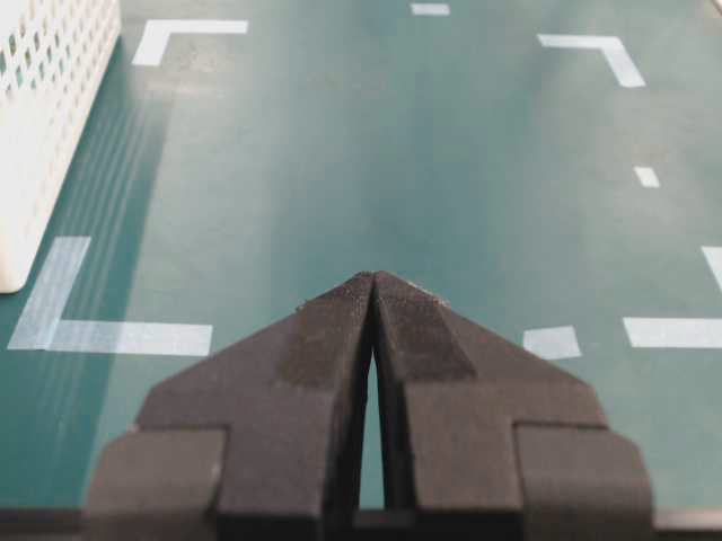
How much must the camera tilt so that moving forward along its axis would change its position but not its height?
45 deg
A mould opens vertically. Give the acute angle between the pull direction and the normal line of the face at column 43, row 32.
86 deg
